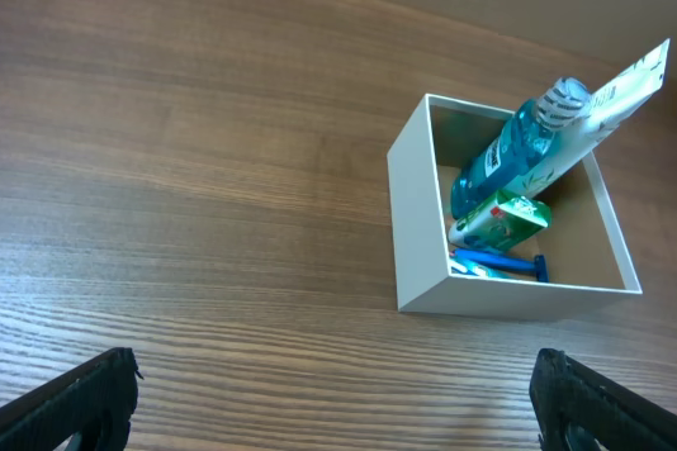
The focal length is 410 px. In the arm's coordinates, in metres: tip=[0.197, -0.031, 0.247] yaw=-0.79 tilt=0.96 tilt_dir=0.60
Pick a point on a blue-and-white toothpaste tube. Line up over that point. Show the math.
Blue-and-white toothpaste tube: pixel (630, 89)
Going straight down, the gripper lands at: (249, 417)
Error right in the image ≈ 0.262 m
Error up in the image ≈ 0.232 m
Image right, in the arm's axes = (cos(yaw), sin(yaw)) = (cos(-0.79), sin(-0.79)) = (0.704, -0.710)
Image up, in the arm's axes = (-sin(yaw), cos(yaw)) = (0.710, 0.704)
Move = error right × image right + error up × image up = 0.262 × (0.704, -0.710) + 0.232 × (0.710, 0.704) = (0.349, -0.023) m
Target = tip + move = (0.197, -0.031) + (0.349, -0.023) = (0.546, -0.054) m
Distance to move = √(0.349² + (-0.023)²) = 0.350 m
Lined up already (within 0.02 m)? 0.350 ≥ 0.02, so no
